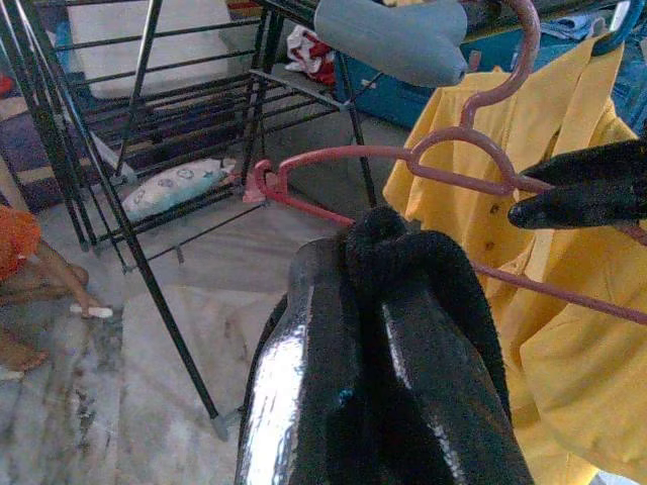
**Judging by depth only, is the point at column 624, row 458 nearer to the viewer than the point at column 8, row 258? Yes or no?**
Yes.

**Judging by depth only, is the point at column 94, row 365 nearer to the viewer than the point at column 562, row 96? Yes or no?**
No.

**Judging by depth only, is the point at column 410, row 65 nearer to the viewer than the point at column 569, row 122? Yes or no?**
Yes.

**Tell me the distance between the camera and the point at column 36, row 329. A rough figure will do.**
Approx. 42 in.

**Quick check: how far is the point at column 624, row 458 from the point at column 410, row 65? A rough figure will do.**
Approx. 18 in.

